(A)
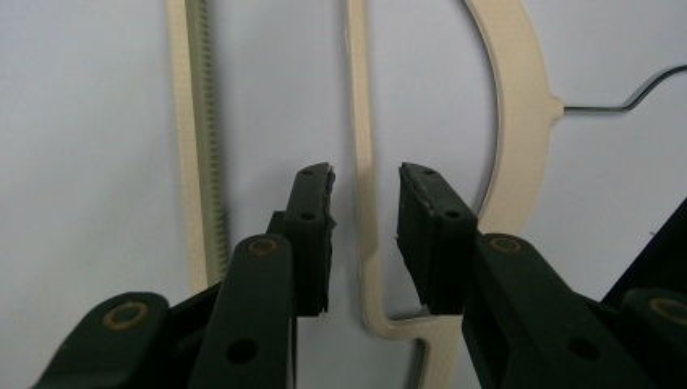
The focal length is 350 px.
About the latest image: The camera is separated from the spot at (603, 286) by 13.6 centimeters.
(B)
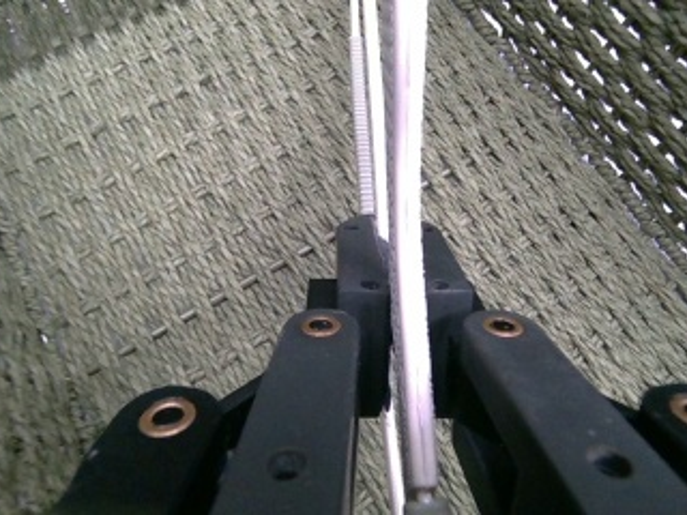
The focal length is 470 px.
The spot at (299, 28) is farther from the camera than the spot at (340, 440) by 18.5 centimeters.
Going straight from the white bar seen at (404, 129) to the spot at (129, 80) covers 20.2 centimeters.
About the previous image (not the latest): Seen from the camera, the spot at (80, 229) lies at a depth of 11.8 centimeters.
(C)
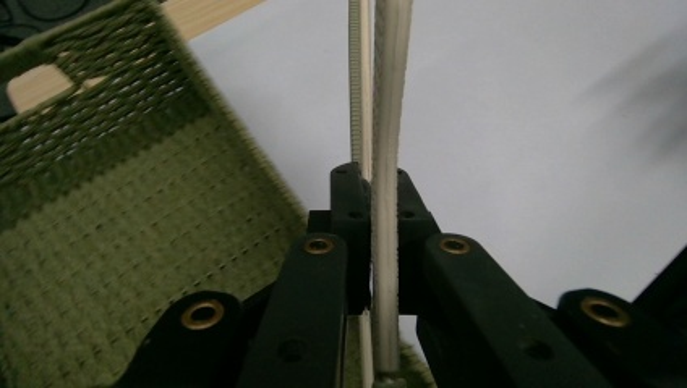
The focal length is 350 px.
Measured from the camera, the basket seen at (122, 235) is 32.0 centimeters away.
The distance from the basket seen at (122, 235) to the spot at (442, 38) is 40.3 centimeters.
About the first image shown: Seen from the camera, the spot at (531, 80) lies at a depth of 12.9 centimeters.
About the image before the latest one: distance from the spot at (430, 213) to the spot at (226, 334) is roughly 10.2 centimeters
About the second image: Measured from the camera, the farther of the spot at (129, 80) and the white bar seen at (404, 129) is the spot at (129, 80).
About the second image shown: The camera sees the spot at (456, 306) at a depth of 8.6 centimeters.
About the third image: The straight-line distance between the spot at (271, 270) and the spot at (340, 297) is 25.8 centimeters.
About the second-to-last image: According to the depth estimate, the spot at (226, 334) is 19.1 centimeters from the camera.
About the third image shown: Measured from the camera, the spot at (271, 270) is 30.7 centimeters away.
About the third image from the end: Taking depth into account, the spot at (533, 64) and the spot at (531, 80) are 0.6 centimeters apart.
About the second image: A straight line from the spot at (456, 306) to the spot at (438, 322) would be 0.5 centimeters long.
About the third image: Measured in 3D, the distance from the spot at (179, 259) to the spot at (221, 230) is 4.4 centimeters.
